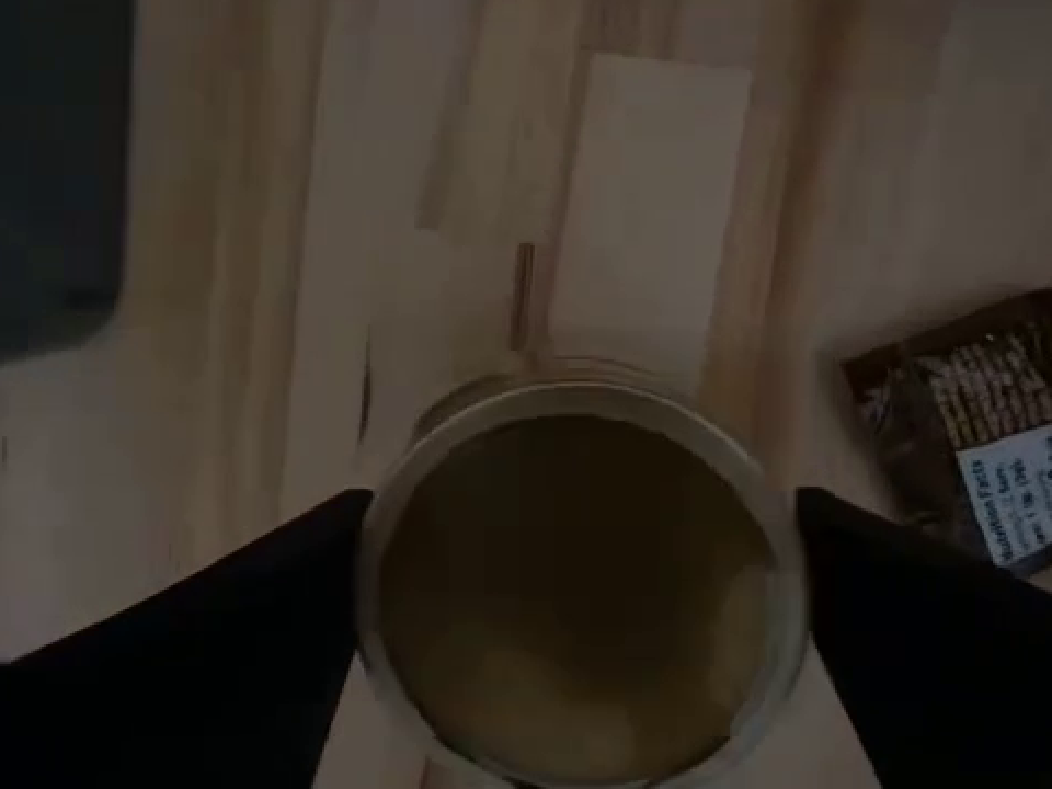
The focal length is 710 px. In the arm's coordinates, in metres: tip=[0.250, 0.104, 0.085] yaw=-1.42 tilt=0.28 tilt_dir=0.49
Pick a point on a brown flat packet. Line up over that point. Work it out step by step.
Brown flat packet: at (1046, 428)
Where the gripper would land: (590, 524)
Gap right in the picture ≈ 0.111 m
Gap up in the picture ≈ 0.006 m
Picture right, in the arm's axes = (cos(yaw), sin(yaw)) = (cos(-1.42), sin(-1.42)) = (0.150, -0.989)
Picture up, in the arm's axes = (-sin(yaw), cos(yaw)) = (0.989, 0.150)
Move = gap right × picture right + gap up × picture up = 0.111 × (0.150, -0.989) + 0.006 × (0.989, 0.150) = (0.023, -0.109) m
Target = tip + move = (0.250, 0.104) + (0.023, -0.109) = (0.273, -0.005) m
Distance to move = √(0.023² + (-0.109)²) = 0.111 m
Lined up already (within 0.02 m)? 0.111 ≥ 0.02, so no
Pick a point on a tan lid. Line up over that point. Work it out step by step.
Tan lid: at (573, 575)
Where the gripper would land: (590, 524)
Gap right in the picture ≈ -0.002 m
Gap up in the picture ≈ -0.003 m
Picture right, in the arm's axes = (cos(yaw), sin(yaw)) = (cos(-1.42), sin(-1.42)) = (0.150, -0.989)
Picture up, in the arm's axes = (-sin(yaw), cos(yaw)) = (0.989, 0.150)
Move = gap right × picture right + gap up × picture up = -0.002 × (0.150, -0.989) + (-0.003) × (0.989, 0.150) = (-0.003, 0.002) m
Target = tip + move = (0.250, 0.104) + (-0.003, 0.002) = (0.247, 0.106) m
Distance to move = √((-0.003)² + 0.002²) = 0.004 m
Lined up already (within 0.02 m)? 0.004 < 0.02, so yes
